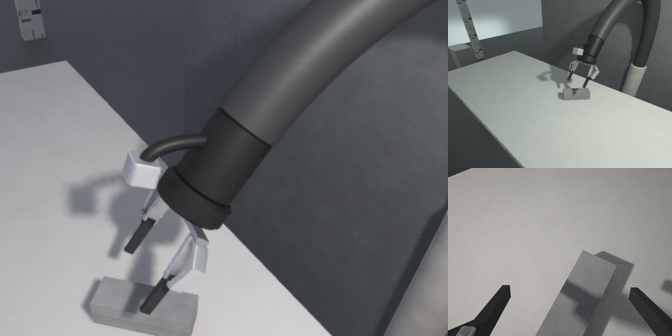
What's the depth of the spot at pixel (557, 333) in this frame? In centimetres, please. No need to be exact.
14

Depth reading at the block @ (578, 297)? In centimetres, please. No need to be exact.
15

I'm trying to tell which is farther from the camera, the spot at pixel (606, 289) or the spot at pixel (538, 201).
spot at pixel (538, 201)

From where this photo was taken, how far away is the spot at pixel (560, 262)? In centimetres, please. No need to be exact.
21

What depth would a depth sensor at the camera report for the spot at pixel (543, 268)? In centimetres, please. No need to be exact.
21

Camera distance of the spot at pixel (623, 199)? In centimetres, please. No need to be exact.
22

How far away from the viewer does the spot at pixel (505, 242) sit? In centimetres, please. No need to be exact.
24

